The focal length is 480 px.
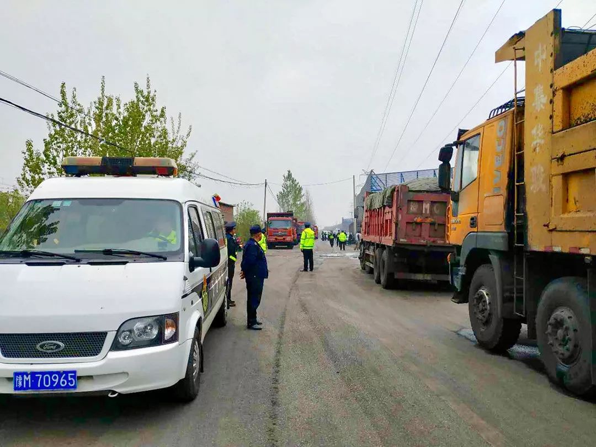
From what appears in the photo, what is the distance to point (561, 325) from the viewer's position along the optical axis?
4.62 m

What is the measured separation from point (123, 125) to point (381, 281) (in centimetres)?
1284

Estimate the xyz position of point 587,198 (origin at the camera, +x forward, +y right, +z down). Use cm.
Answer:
(408, 248, -22)

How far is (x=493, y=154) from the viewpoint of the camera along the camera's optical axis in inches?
238

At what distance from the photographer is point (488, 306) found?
6.14 m

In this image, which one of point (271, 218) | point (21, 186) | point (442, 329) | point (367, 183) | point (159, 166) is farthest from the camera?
point (367, 183)

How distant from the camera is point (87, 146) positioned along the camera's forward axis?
1819 centimetres

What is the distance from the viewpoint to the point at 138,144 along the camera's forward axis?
20.6 m

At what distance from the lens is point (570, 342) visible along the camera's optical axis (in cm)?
446

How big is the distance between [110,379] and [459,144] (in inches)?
232

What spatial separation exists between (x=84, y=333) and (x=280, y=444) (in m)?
1.68

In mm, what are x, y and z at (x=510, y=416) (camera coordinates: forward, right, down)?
(4016, 1789, 1626)

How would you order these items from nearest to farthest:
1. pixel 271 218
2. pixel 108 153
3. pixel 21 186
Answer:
pixel 21 186 → pixel 108 153 → pixel 271 218

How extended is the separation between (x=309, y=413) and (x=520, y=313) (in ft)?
9.49

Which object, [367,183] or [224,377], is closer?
[224,377]

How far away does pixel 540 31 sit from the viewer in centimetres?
490

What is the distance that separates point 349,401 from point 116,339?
212 centimetres

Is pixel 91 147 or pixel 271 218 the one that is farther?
pixel 271 218

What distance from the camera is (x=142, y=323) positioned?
147 inches

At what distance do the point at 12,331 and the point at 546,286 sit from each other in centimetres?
501

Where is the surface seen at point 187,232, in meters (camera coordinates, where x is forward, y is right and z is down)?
(4.77, -1.11, 0.09)

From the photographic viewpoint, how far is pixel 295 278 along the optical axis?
15578mm
